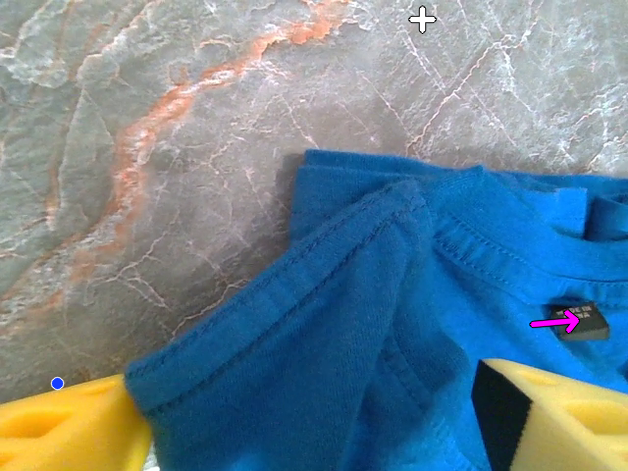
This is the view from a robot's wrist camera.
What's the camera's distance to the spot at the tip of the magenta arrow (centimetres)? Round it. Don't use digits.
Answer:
Thirteen centimetres
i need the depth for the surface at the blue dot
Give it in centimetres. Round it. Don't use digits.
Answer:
Nine centimetres
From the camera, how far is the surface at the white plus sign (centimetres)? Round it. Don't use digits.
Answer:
Twelve centimetres
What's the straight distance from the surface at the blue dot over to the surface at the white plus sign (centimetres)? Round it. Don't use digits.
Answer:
Fourteen centimetres
